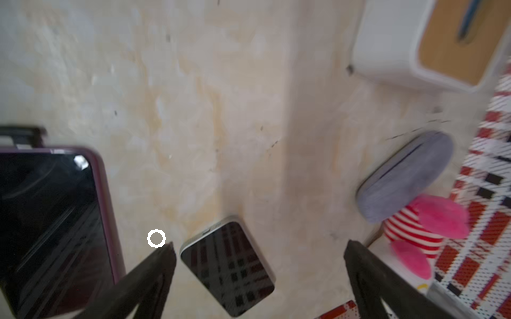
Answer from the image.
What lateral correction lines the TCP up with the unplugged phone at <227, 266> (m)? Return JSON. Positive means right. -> {"right_m": -0.038}
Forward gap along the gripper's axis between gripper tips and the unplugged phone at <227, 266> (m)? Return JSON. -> {"estimate_m": 0.077}
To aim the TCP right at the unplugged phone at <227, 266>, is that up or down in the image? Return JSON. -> {"estimate": "down"}
